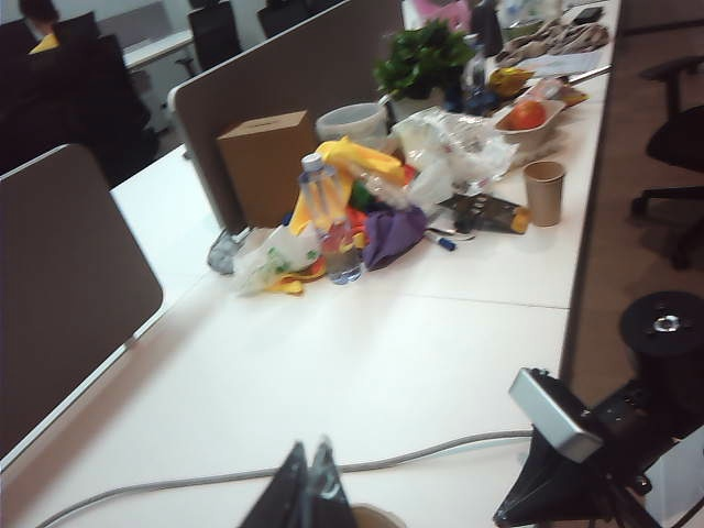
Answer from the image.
Would the paper cup at pixel (545, 190) be more than 2 meters from the camera in this shot? True or false? False
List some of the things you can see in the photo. Cardboard box, plastic bottle, paper cup, plant, plastic bags, cable, robot arm, office chairs
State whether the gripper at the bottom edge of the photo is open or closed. The gripper looks closed, with its fingertips nearly together.
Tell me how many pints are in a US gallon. 8 pints
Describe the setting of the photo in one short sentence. It is an office with a long white desk and dark partitions.
Taking depth into account, what's the distance between the paper cup at pixel (545, 190) and the surface at (466, 84) (m)? Round it. 0.55 meters
Looking at this photo, what's the depth of the cardboard box at pixel (265, 165) (m)? Round it. 0.99 meters
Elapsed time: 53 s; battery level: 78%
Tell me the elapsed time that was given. 53 s
